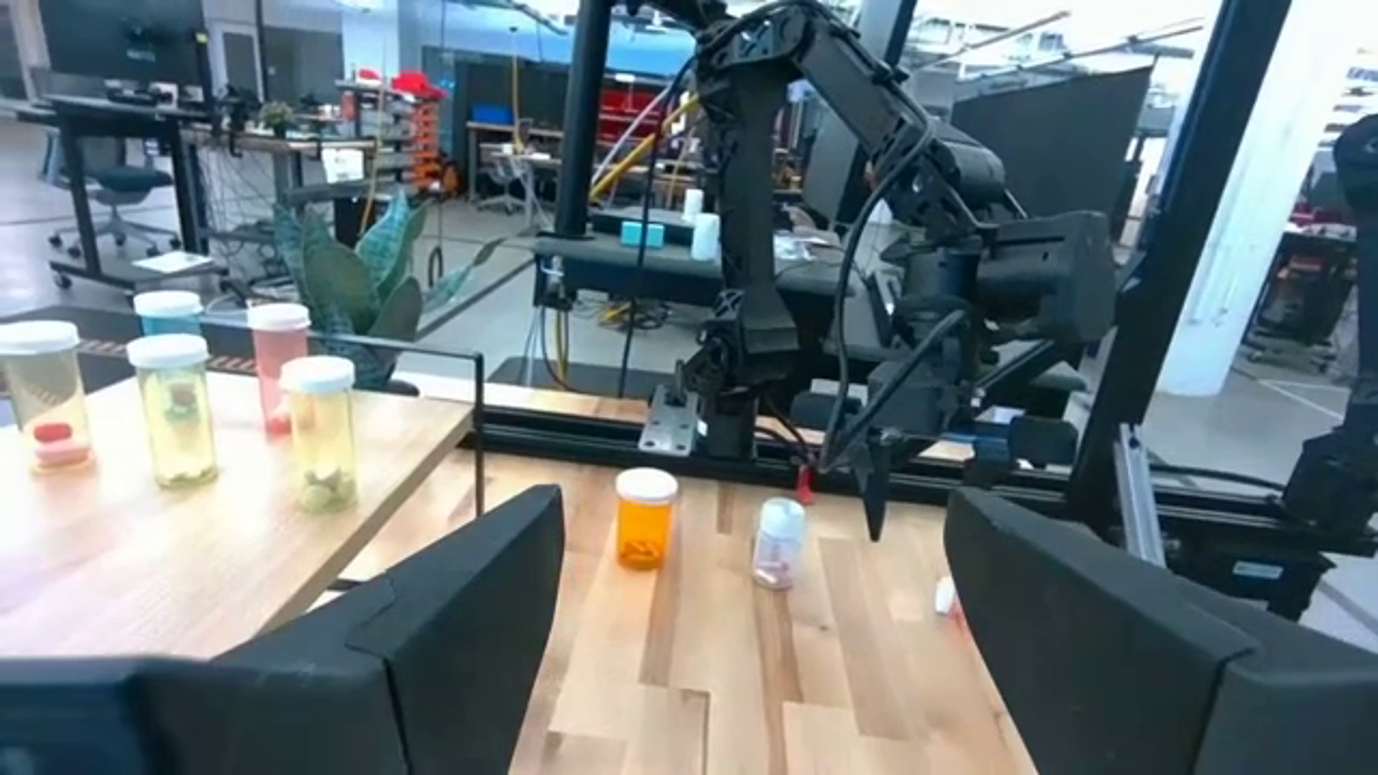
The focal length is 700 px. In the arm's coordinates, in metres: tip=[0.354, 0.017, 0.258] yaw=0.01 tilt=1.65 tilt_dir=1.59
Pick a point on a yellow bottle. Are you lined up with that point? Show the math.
Yellow bottle: at (317, 375)
Where the gripper would land, going straight down: below the picture
Offset right in the picture ≈ -0.157 m
Offset up in the picture ≈ 0.167 m
Picture right, in the arm's axes = (cos(yaw), sin(yaw)) = (cos(0.01), sin(0.01)) = (1.000, 0.010)
Picture up, in the arm's axes = (-sin(yaw), cos(yaw)) = (-0.010, 1.000)
Move = offset right × picture right + offset up × picture up = -0.157 × (1.000, 0.010) + 0.167 × (-0.010, 1.000) = (-0.159, 0.165) m
New position = tip + move = (0.354, 0.017) + (-0.159, 0.165) = (0.195, 0.182) m
Length of the move = √((-0.159)² + 0.165²) = 0.229 m
Lined up (within 0.02 m)? 0.229 ≥ 0.02, so no
